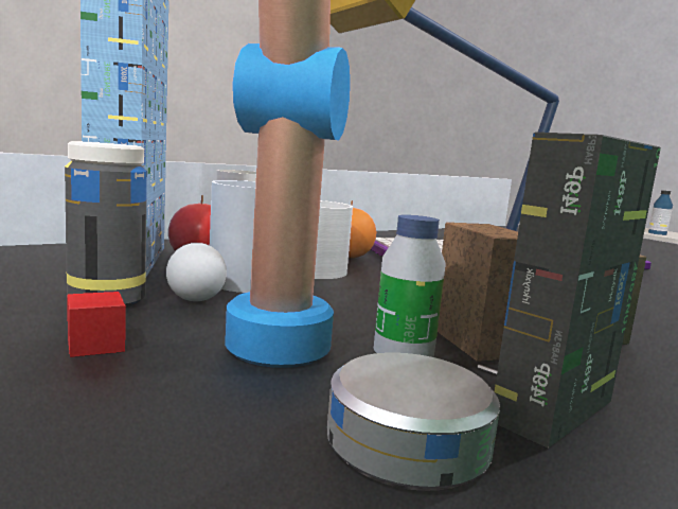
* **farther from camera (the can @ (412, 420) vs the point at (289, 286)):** the point at (289, 286)
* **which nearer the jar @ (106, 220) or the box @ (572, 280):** the box
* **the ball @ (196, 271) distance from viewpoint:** 46.1 cm
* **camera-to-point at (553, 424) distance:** 28.3 cm
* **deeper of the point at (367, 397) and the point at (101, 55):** the point at (101, 55)
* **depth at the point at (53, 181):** 81.1 cm
